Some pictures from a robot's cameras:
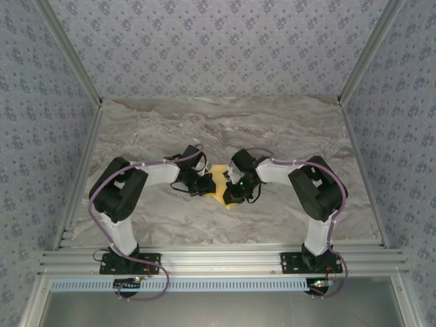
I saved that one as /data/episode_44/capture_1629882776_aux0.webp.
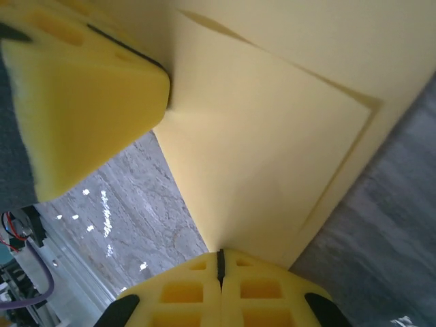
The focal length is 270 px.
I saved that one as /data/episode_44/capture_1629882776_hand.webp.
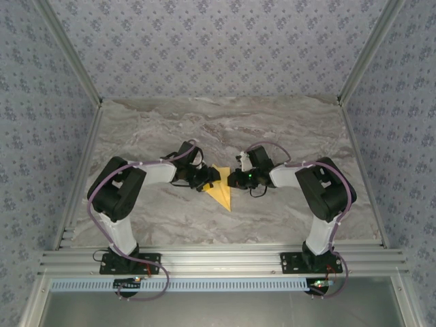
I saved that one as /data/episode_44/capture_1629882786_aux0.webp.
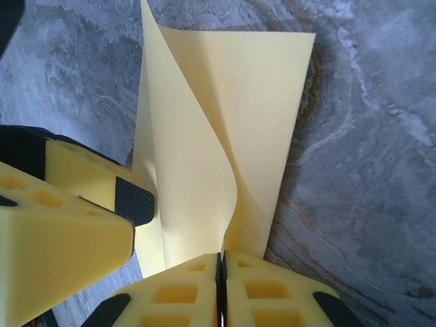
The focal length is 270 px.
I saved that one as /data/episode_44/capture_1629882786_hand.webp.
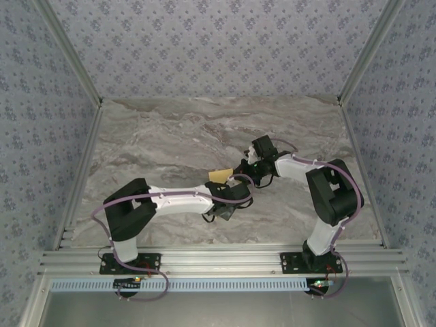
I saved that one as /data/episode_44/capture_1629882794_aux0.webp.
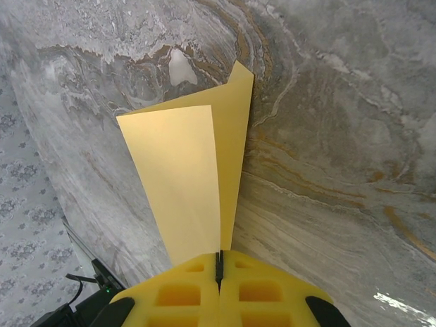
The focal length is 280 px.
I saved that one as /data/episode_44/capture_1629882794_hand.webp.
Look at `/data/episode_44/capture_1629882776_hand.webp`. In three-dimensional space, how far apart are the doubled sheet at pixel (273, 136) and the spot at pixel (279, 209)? Just about 0.020 metres.
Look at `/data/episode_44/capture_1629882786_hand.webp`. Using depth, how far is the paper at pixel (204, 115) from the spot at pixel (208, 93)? Looks like 0.008 metres.
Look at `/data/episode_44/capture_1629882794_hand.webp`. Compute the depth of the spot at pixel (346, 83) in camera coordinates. 0.082 metres from the camera.
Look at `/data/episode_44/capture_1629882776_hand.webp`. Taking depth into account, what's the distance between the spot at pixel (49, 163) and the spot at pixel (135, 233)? approx 0.092 metres
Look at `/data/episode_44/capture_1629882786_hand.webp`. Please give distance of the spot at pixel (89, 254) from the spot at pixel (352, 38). Just about 0.096 metres.
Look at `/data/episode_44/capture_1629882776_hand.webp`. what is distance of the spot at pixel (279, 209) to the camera The spot at pixel (279, 209) sits about 0.069 metres away.
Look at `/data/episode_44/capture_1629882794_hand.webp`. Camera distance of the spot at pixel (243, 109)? The camera is 0.108 metres from the spot at pixel (243, 109).
